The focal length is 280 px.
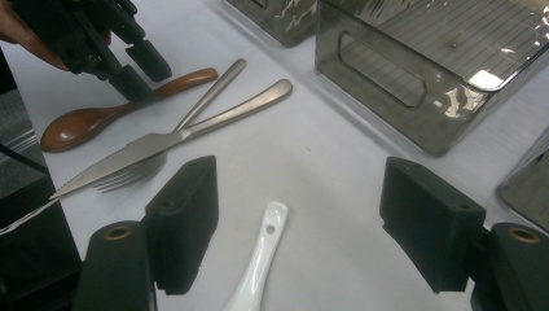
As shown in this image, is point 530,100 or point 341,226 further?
point 530,100

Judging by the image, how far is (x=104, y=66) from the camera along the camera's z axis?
220mm

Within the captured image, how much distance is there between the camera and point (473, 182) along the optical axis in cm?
21.5

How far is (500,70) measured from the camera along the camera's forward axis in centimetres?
26.9

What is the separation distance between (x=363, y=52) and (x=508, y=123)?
0.14 m

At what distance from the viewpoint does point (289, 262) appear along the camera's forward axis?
0.20m

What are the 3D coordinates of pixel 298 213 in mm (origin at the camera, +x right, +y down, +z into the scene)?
(18, 43, 213)

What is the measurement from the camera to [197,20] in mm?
356

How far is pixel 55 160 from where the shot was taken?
25.7 centimetres

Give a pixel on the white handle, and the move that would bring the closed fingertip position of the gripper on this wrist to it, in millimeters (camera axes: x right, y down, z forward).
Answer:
(263, 254), offset (-16, 62, 82)

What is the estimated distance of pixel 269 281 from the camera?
0.620 ft

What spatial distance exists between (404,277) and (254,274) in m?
0.10

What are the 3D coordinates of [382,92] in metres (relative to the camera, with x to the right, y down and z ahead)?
(0.089, -0.052, 0.230)

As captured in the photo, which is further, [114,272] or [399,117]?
[399,117]

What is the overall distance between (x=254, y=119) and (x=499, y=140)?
0.21 metres

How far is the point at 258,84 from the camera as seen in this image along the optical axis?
28.7cm

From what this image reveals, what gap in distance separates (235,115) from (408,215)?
20.3cm

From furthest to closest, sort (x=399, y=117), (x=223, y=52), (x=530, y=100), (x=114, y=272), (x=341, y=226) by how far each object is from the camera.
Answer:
1. (x=223, y=52)
2. (x=530, y=100)
3. (x=399, y=117)
4. (x=341, y=226)
5. (x=114, y=272)
